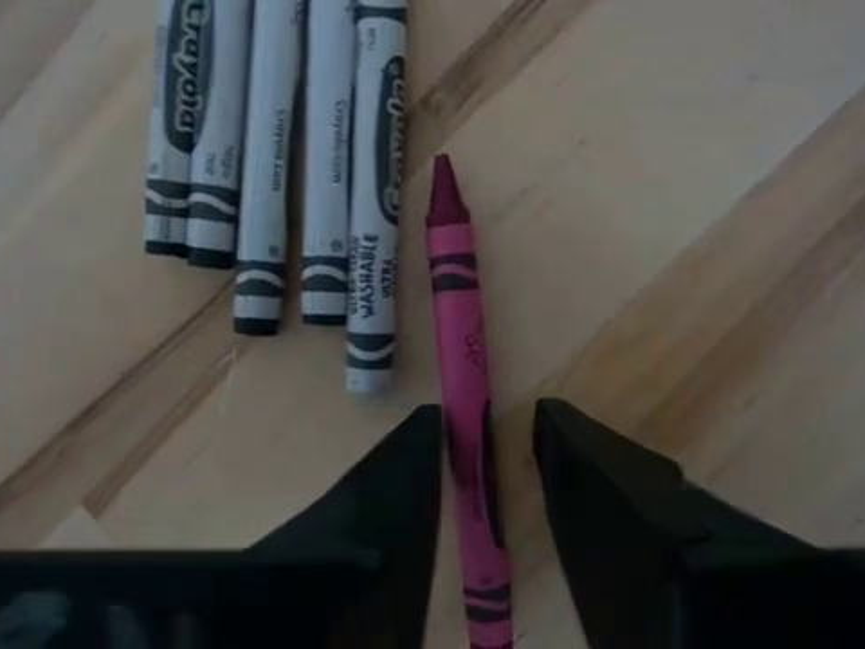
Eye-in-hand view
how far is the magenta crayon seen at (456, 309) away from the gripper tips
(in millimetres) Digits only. 25
